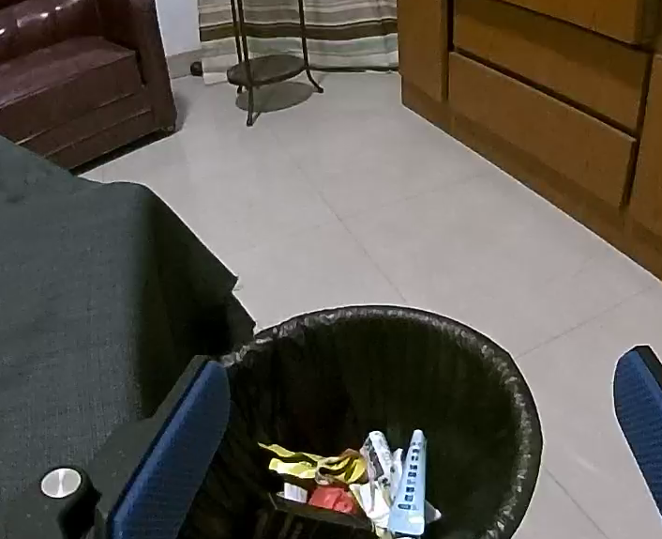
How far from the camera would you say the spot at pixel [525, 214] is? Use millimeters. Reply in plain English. It's 1345 mm away.
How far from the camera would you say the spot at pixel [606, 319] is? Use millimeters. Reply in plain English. It's 1033 mm away.
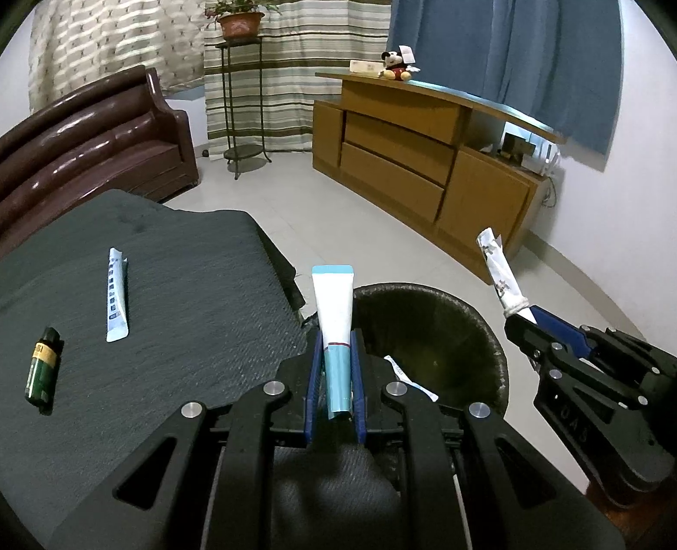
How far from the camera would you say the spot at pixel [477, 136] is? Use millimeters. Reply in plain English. It's 863 mm away.
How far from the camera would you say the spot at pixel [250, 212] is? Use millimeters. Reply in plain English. It's 1344 mm away.
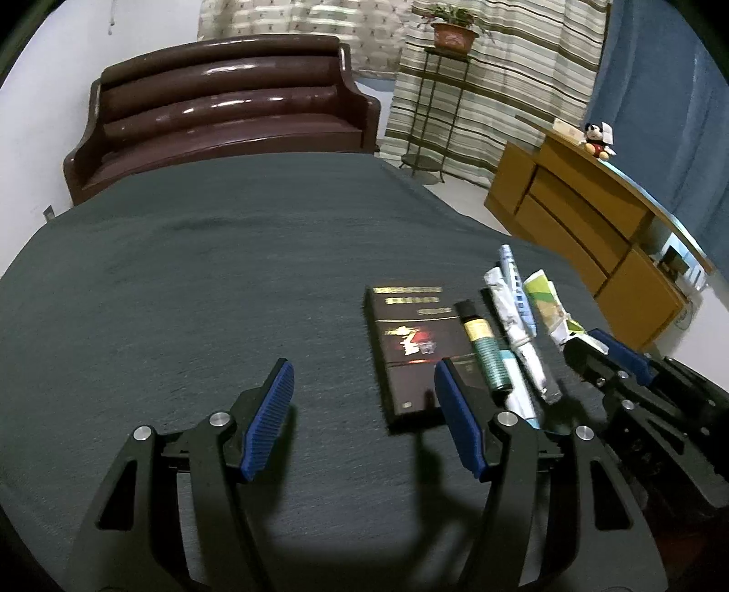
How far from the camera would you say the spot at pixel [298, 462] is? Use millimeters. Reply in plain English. It's 119 mm away.
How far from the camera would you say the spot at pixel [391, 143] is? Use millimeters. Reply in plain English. It's 1984 mm away.
